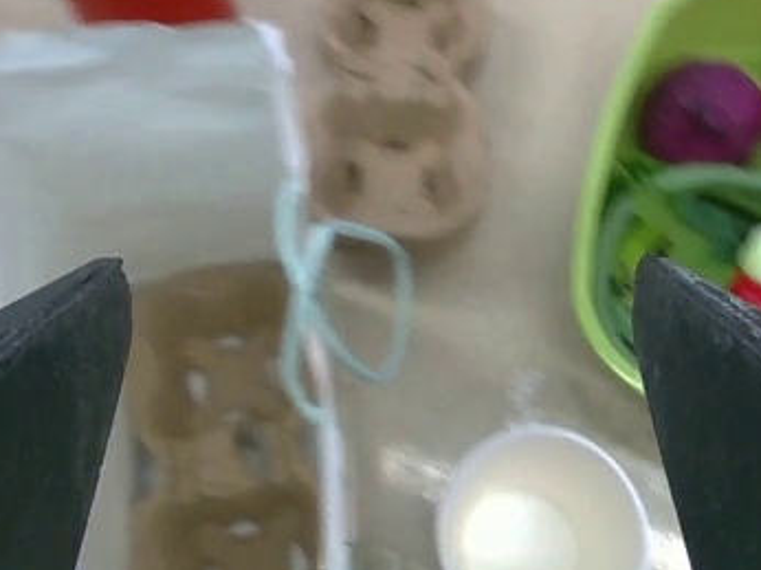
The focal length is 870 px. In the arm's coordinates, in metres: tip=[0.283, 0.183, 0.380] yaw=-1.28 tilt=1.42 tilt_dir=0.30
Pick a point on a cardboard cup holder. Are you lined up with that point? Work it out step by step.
Cardboard cup holder: pixel (225, 524)
Spot straight below the gripper: (431, 560)
Offset right in the image ≈ -0.103 m
Offset up in the image ≈ 0.013 m
Image right, in the arm's axes = (cos(yaw), sin(yaw)) = (cos(-1.28), sin(-1.28)) = (0.287, -0.958)
Image up, in the arm's axes = (-sin(yaw), cos(yaw)) = (0.958, 0.287)
Move = offset right × image right + offset up × image up = -0.103 × (0.287, -0.958) + 0.013 × (0.958, 0.287) = (-0.017, 0.102) m
Target = tip + move = (0.283, 0.183) + (-0.017, 0.102) = (0.266, 0.285) m
Distance to move = √((-0.017)² + 0.102²) = 0.103 m
Lined up (within 0.02 m)? 0.103 ≥ 0.02, so no
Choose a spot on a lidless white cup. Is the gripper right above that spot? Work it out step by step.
Lidless white cup: pixel (542, 522)
Spot straight below the gripper: (431, 560)
Offset right in the image ≈ 0.060 m
Offset up in the image ≈ 0.018 m
Image right, in the arm's axes = (cos(yaw), sin(yaw)) = (cos(-1.28), sin(-1.28)) = (0.287, -0.958)
Image up, in the arm's axes = (-sin(yaw), cos(yaw)) = (0.958, 0.287)
Move = offset right × image right + offset up × image up = 0.060 × (0.287, -0.958) + 0.018 × (0.958, 0.287) = (0.034, -0.052) m
Target = tip + move = (0.283, 0.183) + (0.034, -0.052) = (0.317, 0.131) m
Distance to move = √(0.034² + (-0.052)²) = 0.062 m
Lined up (within 0.02 m)? 0.062 ≥ 0.02, so no
